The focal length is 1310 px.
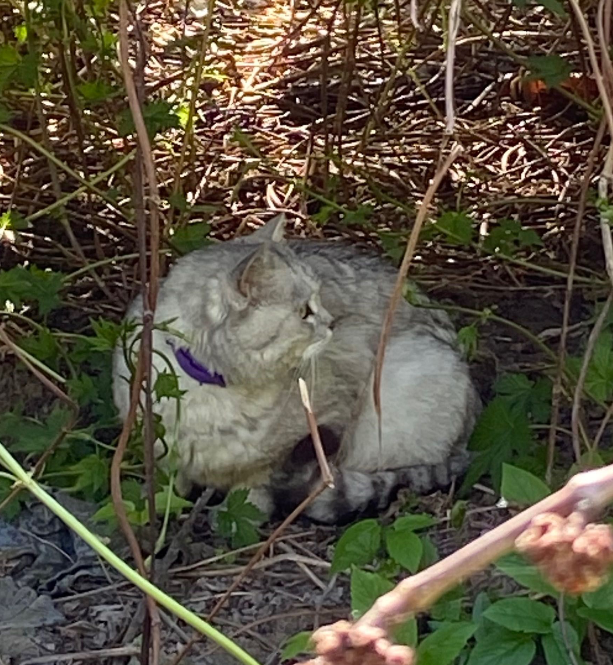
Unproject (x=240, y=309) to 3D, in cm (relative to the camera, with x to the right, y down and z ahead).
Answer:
(-15, -5, 291)

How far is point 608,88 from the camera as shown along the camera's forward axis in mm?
2184

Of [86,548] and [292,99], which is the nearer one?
[86,548]

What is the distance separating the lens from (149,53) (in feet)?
15.3

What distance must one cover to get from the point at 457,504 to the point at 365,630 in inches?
85.1

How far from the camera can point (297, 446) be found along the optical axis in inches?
121

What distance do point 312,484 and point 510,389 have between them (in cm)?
52

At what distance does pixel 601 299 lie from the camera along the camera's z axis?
11.3 feet

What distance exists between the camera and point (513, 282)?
12.1 feet

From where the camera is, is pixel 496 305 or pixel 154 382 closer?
pixel 154 382

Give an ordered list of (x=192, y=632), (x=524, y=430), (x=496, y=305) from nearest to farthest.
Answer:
(x=192, y=632) → (x=524, y=430) → (x=496, y=305)

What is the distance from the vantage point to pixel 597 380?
2.70 m

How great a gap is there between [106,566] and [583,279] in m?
1.46

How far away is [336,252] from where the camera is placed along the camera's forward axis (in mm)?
3419

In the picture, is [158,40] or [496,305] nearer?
[496,305]

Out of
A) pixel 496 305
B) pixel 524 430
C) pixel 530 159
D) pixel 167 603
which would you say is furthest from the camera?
pixel 530 159

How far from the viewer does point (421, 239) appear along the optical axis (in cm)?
363

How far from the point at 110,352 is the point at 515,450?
1007 mm

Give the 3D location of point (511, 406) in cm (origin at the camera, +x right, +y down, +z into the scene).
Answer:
(48, 17, 305)

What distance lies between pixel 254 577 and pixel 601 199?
1.13 m

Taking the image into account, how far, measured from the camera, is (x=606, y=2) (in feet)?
6.91

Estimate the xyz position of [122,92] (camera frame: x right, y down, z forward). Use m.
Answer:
(-0.53, -0.70, 3.85)

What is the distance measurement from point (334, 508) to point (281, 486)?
16 cm
